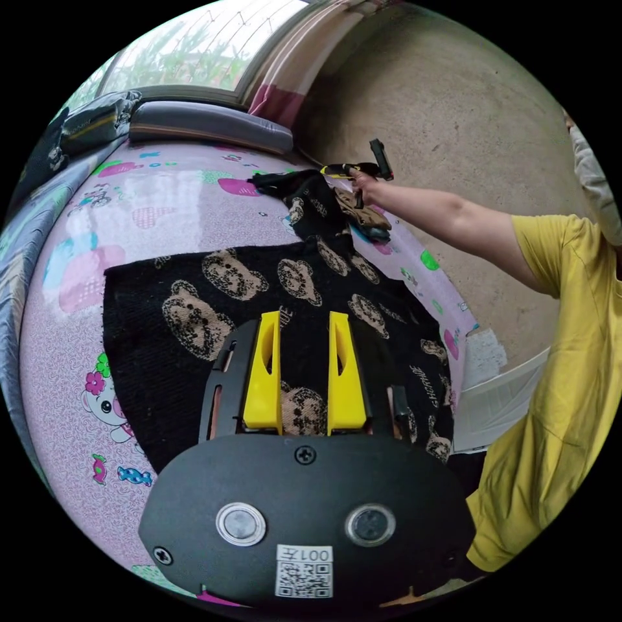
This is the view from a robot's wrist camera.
d(the spot at pixel (416, 435), the spot at pixel (380, 419)) (metres): 0.246
depth of the spot at pixel (426, 338) (metres): 0.418
closest between the spot at pixel (416, 435) and the spot at pixel (181, 411): spot at pixel (181, 411)
nearest pick (the spot at pixel (380, 419), the spot at pixel (474, 296)): spot at pixel (380, 419)
camera range to the spot at pixel (360, 300) (metres): 0.374
distance from camera to the spot at pixel (213, 293) (metres): 0.220
the spot at pixel (426, 338) ↔ the spot at pixel (360, 300) distance (metres): 0.217
